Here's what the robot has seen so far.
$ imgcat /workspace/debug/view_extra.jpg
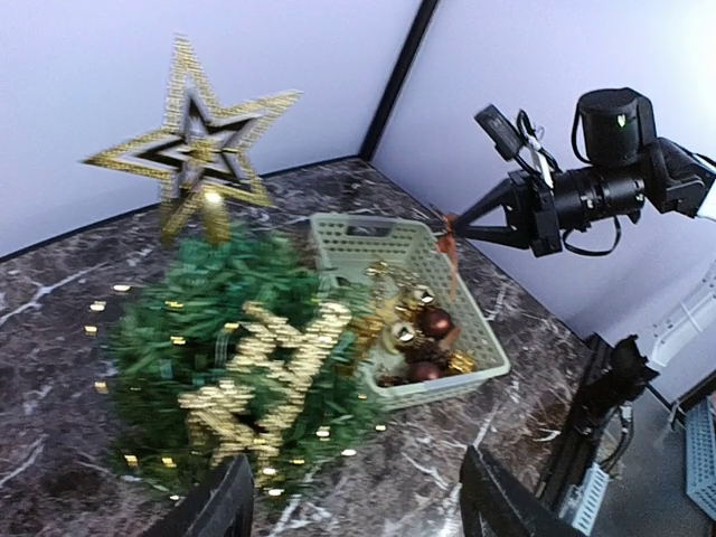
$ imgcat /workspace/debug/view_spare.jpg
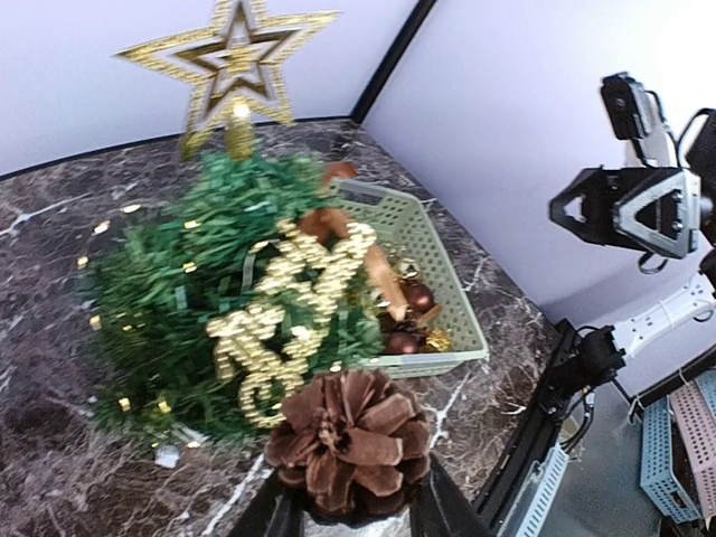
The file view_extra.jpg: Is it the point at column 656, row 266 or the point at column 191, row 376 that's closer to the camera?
the point at column 191, row 376
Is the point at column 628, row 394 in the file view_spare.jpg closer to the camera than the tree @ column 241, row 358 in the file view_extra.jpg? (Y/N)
N
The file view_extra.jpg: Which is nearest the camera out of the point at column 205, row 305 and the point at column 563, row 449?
the point at column 205, row 305
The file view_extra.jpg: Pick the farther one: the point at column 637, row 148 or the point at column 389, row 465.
the point at column 389, row 465
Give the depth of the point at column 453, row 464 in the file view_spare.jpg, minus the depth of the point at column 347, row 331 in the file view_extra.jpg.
23.4 cm
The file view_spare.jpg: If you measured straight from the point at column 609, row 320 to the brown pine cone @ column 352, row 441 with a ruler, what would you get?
86.7 cm
